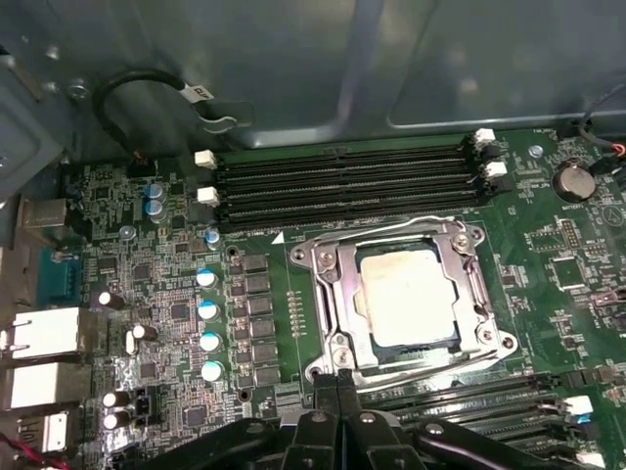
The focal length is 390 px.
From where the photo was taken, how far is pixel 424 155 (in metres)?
0.213

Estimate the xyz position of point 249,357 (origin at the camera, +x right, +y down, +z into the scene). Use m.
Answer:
(-0.027, 0.053, 0.173)

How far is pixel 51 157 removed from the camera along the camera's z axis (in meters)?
0.147

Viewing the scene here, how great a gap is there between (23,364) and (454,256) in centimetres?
18.8

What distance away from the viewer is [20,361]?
14.0 cm

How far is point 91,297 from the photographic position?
0.582 feet

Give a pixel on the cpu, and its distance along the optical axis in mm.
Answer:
(405,294), 182 mm

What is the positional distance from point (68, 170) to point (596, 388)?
28.2 cm

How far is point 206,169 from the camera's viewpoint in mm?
185

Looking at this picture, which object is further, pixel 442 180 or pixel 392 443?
pixel 442 180

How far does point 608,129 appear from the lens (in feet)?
0.812

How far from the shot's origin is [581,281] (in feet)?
0.659

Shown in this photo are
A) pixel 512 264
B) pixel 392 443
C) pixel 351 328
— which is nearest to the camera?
pixel 392 443

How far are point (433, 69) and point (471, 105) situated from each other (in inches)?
1.69

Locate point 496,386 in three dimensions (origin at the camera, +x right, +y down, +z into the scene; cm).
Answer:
(8.5, 6.7, 17.7)

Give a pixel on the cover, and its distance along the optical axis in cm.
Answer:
(332,283), 18.6 cm

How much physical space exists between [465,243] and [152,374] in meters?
0.160

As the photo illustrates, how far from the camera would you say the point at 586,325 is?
0.633ft
